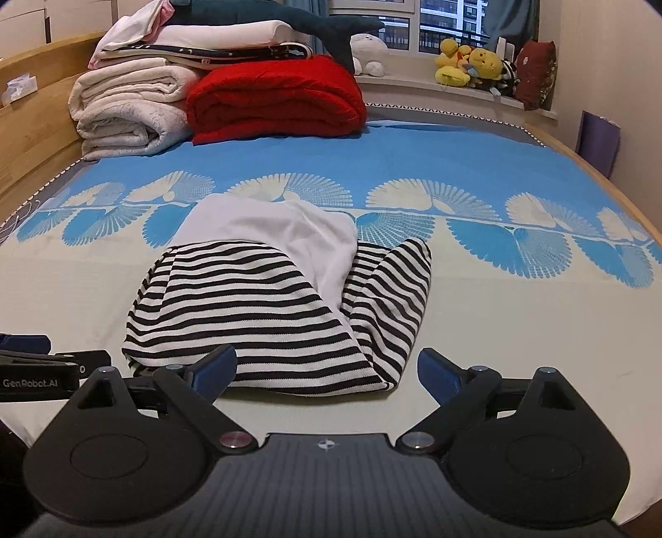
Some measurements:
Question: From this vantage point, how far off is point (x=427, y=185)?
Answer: It's roughly 58.2 cm from the lens.

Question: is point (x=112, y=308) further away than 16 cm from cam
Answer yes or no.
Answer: yes

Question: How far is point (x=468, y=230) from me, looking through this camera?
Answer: Depth: 45.3 cm.

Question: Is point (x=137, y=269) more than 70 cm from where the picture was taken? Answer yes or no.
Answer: no

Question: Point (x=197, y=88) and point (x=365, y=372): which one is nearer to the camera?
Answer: Point (x=365, y=372) is nearer the lens.

